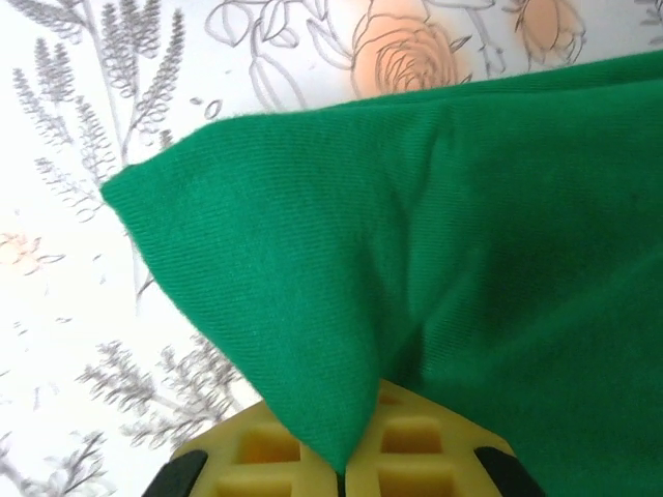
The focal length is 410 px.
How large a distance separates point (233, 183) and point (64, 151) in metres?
0.054

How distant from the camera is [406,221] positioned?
8.5cm

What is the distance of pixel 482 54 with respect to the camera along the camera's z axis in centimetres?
9.9

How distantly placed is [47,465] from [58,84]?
8.8cm

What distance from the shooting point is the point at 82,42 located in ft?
0.277

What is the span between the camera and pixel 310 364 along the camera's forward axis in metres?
0.060

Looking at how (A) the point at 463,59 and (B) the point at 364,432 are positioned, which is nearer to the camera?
(B) the point at 364,432

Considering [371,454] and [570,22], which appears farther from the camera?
[570,22]

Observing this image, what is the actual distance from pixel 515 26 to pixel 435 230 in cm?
5.7

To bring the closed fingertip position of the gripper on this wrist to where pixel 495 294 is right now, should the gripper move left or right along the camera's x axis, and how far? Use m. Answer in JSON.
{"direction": "right", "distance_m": 0.036}

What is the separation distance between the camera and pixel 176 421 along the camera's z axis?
9.9 cm

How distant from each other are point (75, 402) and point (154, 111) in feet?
0.231

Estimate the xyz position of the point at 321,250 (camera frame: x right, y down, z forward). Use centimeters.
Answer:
(-0.2, 0.0, 6.2)

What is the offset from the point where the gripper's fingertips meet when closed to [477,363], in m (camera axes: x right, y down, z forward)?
(0.032, -0.009, -0.001)

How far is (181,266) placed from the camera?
0.058 meters

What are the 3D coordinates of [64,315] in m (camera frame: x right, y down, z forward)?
(-0.062, 0.015, 0.092)

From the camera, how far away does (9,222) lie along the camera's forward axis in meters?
0.087

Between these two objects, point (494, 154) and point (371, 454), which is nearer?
point (371, 454)

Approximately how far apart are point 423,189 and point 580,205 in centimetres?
3.9

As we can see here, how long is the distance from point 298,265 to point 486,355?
0.057 meters

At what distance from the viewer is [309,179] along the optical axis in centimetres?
6.4

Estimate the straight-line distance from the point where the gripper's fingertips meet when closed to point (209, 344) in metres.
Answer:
0.034

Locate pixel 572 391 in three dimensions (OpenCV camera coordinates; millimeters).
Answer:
(58, 35, 98)

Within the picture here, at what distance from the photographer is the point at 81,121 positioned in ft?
0.284
